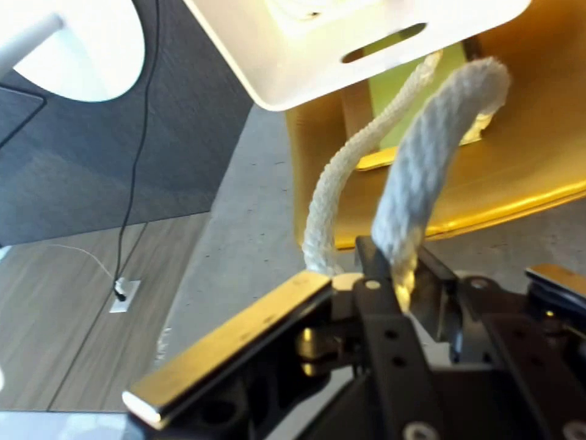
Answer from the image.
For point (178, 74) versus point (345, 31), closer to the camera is point (345, 31).
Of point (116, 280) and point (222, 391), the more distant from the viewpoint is point (116, 280).
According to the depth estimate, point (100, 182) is 196.2 cm from the camera.
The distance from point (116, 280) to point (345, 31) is 160.7 cm.
